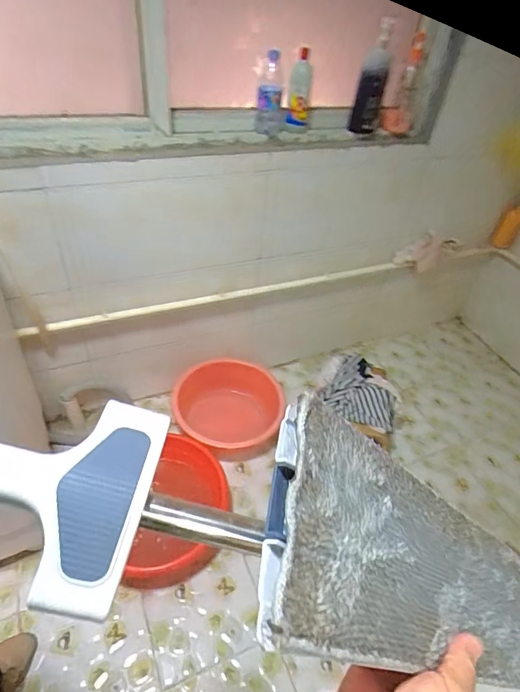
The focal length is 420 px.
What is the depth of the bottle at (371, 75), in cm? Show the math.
Opposite edges: (388, 17), (360, 134)
Real size: about 35.3 cm
Size in pixels = sqrt((388 - 360)^2 + (134 - 17)^2) = 120 px
Depth = focal length * real size / size in pixels = 420 * 35.3 / 120 = 123.5 cm
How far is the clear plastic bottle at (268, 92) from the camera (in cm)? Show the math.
Opposite edges: (271, 49), (268, 136)
Real size: about 24.8 cm
Size in pixels = sqrt((271 - 268)^2 + (136 - 49)^2) = 87 px
Depth = focal length * real size / size in pixels = 420 * 24.8 / 87 = 119.7 cm
